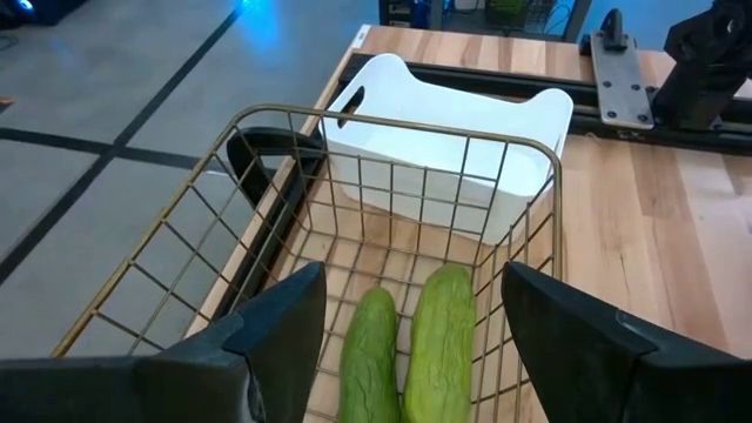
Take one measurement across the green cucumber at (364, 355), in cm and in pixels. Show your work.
Actual size ≈ 3.6 cm
Opposite edges: (341, 355), (394, 355)
Size in the image = 394 − 341 = 53 px
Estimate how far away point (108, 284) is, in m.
0.193
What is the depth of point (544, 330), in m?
0.083
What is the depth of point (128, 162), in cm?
166.1
